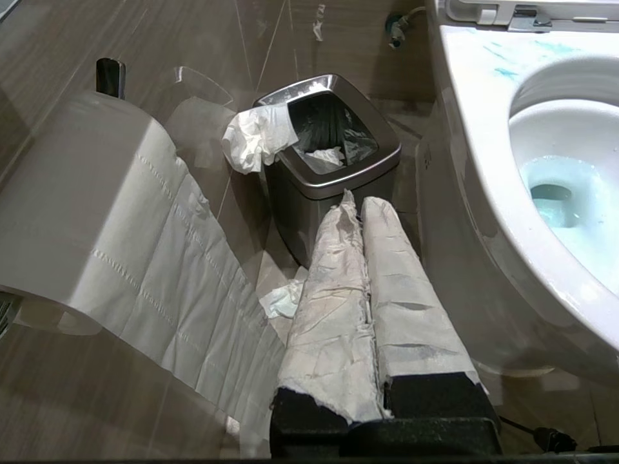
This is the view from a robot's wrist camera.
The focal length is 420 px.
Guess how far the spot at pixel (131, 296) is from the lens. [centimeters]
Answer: The depth is 20.0 centimeters.
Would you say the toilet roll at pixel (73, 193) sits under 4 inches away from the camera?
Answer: No.
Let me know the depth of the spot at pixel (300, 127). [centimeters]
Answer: Estimated at 74.2 centimeters.
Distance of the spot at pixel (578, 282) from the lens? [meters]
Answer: Looks like 0.364 meters.
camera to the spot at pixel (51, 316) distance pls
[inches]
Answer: Around 6.7 inches.
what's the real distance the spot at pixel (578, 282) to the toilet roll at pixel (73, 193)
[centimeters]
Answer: My estimate is 39.1 centimeters.
